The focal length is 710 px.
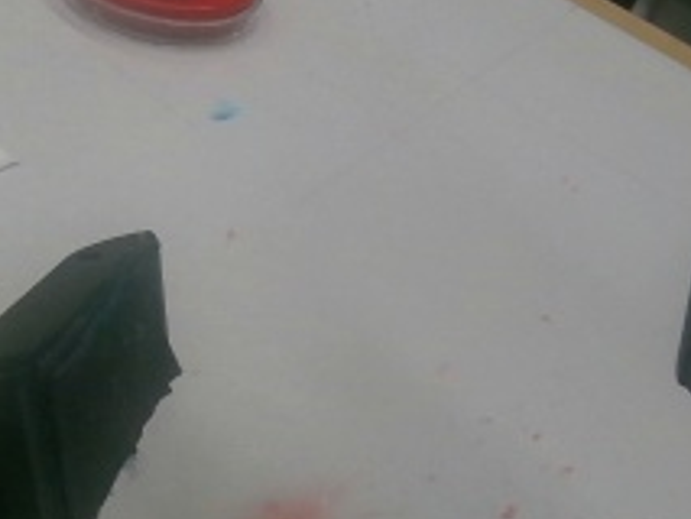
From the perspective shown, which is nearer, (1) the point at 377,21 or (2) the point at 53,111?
(2) the point at 53,111

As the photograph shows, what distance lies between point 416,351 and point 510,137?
13.2cm

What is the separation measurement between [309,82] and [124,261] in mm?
204

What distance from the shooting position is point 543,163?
11.26 inches

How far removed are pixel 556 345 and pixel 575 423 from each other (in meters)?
0.03

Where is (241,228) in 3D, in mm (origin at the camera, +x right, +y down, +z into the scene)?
(-31, -9, 213)

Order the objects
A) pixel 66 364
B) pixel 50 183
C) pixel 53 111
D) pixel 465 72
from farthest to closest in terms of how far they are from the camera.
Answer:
pixel 465 72, pixel 53 111, pixel 50 183, pixel 66 364

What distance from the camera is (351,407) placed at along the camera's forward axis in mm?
180

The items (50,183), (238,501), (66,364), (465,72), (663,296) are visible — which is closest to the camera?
(66,364)

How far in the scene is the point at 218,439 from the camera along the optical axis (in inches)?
6.46

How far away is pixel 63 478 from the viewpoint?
0.07 metres

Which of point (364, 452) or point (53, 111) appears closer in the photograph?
point (364, 452)

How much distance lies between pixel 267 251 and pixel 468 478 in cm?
8.6

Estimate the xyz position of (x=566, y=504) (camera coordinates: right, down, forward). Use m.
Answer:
(0.056, 0.062, 0.177)

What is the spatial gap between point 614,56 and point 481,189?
7.06 inches

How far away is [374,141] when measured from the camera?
26.5cm

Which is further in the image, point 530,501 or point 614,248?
point 614,248

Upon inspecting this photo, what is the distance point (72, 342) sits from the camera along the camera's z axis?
0.07 meters

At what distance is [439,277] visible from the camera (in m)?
0.22

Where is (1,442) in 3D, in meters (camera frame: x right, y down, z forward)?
(-0.031, 0.017, 0.065)

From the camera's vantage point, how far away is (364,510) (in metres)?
0.16

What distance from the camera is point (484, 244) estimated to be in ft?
0.79

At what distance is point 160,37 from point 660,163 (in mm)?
223
